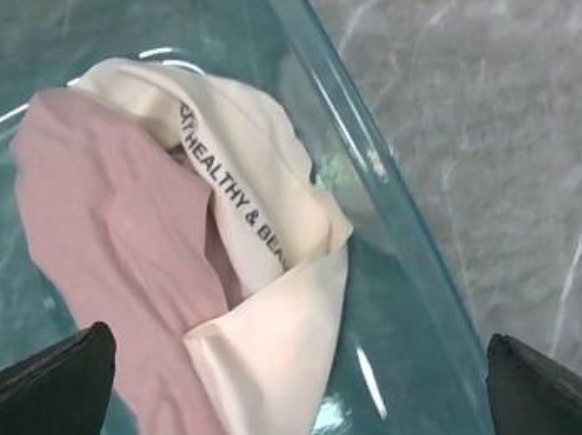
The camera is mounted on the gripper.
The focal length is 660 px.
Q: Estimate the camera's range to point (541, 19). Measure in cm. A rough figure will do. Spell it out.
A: thirty-two centimetres
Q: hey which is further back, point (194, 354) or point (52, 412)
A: point (194, 354)
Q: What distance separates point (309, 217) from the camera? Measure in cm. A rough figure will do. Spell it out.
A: thirty-two centimetres
